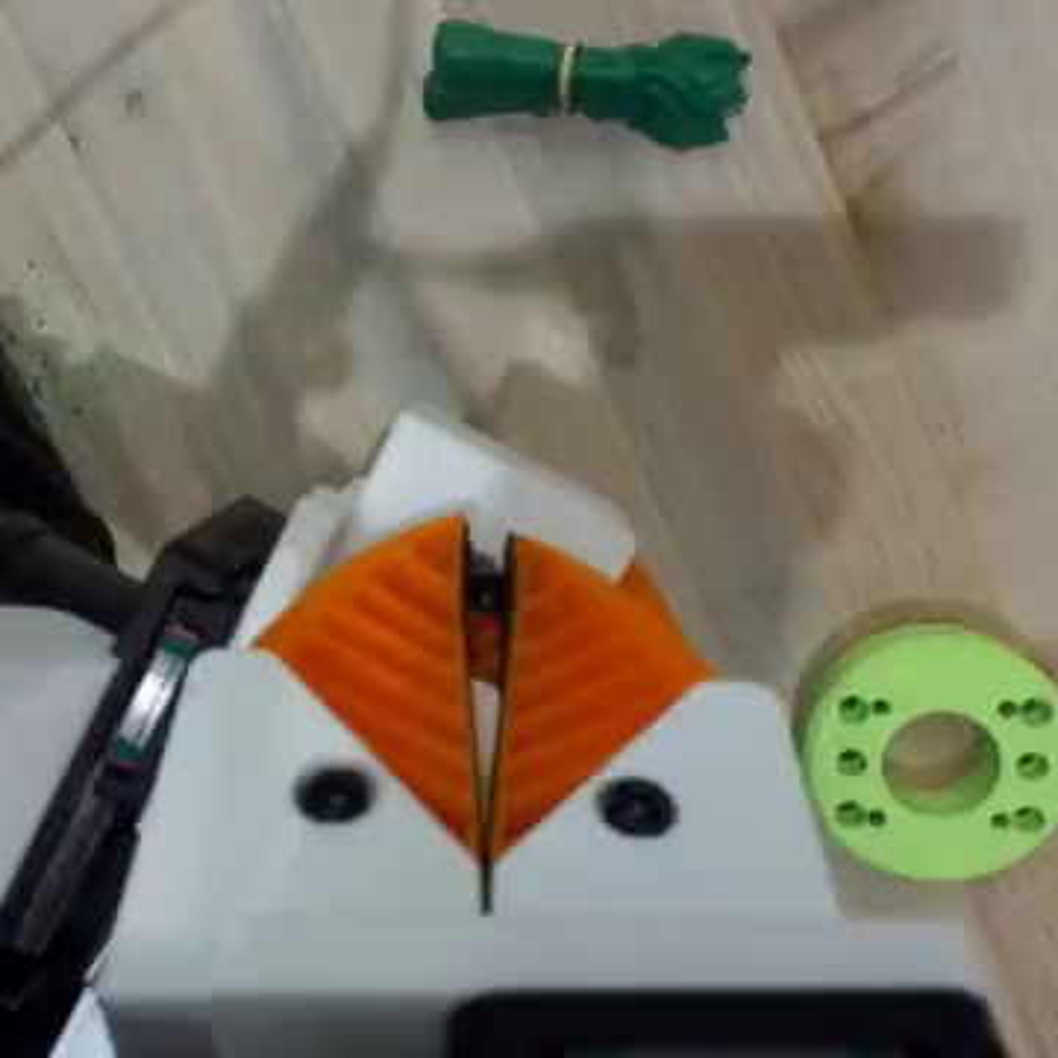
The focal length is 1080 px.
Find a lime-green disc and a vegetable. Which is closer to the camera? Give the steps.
Lime-green disc: at (938, 747), depth ≈ 36.4 cm
Vegetable: at (580, 74), depth ≈ 32.0 cm
Comparison: 32.0 < 36.4
Answer: vegetable
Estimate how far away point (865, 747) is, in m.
0.35
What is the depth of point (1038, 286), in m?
0.33
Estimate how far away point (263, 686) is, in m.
0.13
